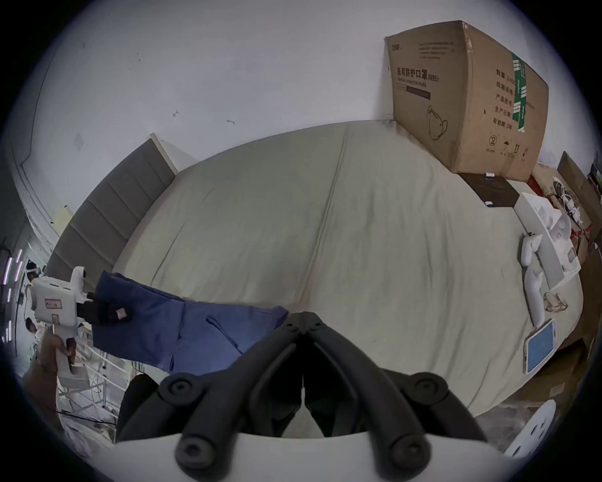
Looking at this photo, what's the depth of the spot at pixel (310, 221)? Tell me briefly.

About 39.5 cm.

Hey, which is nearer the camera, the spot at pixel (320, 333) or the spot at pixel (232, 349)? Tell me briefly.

The spot at pixel (320, 333), it seems.

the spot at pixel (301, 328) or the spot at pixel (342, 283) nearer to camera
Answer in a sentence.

That would be the spot at pixel (301, 328).

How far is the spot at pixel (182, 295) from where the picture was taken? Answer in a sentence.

I'd estimate 35.1 cm.

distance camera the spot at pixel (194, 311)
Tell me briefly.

About 31.2 cm.

